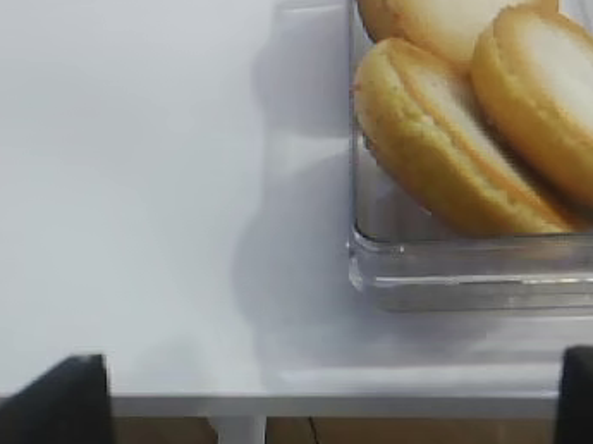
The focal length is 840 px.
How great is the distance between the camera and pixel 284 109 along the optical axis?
0.365m

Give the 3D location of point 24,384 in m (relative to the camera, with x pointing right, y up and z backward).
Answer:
(-0.095, -0.057, -0.296)

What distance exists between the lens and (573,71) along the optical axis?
0.294m

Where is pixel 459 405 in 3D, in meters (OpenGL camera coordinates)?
(0.055, -0.062, -0.282)

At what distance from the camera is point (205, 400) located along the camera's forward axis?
28.8 cm

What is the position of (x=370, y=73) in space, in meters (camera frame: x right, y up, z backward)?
(0.023, 0.047, -0.265)

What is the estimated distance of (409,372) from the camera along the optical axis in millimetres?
284

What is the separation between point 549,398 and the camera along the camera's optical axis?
0.275m

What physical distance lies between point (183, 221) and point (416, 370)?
111 millimetres

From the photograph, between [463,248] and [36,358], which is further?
[36,358]

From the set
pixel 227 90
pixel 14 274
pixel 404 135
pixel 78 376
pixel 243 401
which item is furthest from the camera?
pixel 227 90

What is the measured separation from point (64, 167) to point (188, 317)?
96 mm

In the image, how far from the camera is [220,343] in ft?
0.980

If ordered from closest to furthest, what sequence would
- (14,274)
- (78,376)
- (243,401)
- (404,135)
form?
(78,376) → (404,135) → (243,401) → (14,274)

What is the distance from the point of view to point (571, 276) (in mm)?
263

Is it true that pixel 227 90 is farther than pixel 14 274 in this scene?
Yes

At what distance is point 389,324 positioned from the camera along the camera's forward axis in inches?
11.66

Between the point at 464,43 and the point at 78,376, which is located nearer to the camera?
the point at 78,376

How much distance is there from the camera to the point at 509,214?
9.84 inches

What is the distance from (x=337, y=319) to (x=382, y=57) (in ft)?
0.306

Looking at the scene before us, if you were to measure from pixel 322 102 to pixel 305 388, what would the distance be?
0.135m

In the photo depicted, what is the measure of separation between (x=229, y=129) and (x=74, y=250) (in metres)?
0.082

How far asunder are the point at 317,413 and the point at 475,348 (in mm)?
59
